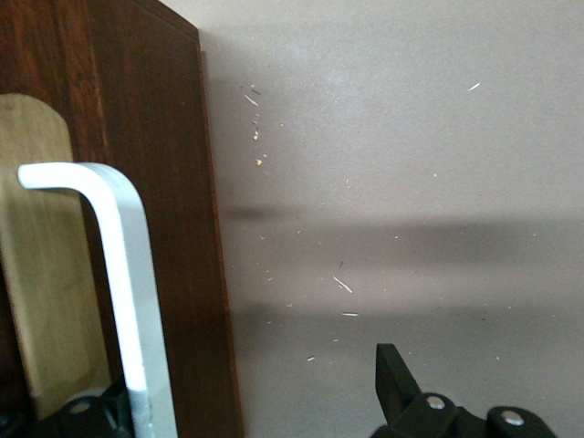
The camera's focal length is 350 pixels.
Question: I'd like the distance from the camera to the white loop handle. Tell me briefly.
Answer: The camera is separated from the white loop handle by 109 millimeters.

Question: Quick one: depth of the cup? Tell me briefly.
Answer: I can't find the cup in this picture.

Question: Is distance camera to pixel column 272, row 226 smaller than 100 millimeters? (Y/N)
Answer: N

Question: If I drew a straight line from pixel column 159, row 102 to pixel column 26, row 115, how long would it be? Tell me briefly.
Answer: Taking depth into account, pixel column 159, row 102 and pixel column 26, row 115 are 72 millimeters apart.

